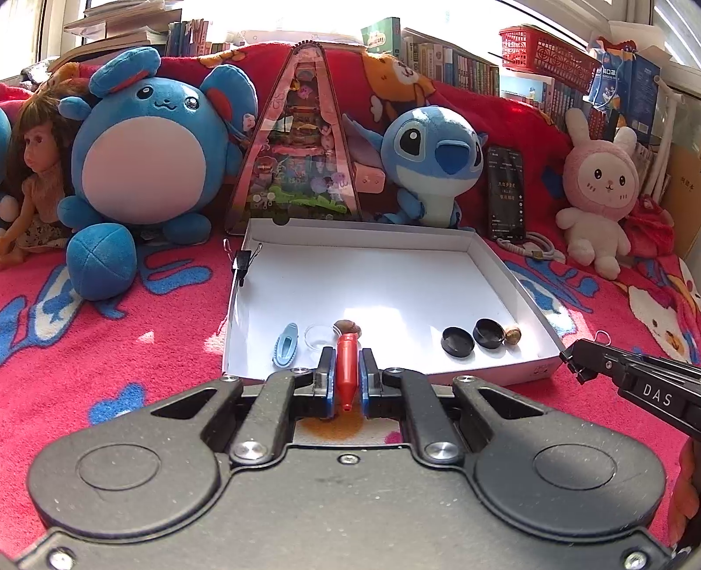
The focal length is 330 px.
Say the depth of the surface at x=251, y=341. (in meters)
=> 0.258
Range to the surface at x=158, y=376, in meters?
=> 0.214
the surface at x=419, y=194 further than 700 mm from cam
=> Nope.
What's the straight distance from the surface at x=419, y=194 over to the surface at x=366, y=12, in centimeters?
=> 45.9
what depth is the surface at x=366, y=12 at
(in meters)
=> 0.522
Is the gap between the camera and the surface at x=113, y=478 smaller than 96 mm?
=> Yep.
